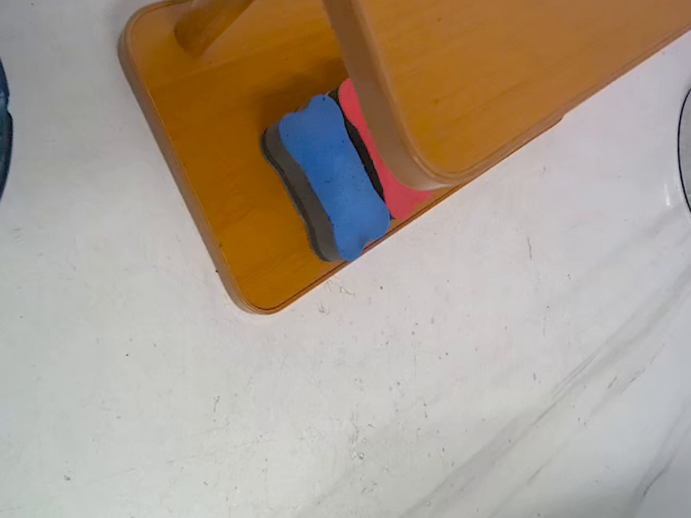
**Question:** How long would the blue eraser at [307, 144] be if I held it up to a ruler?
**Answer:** It's 0.068 m long.

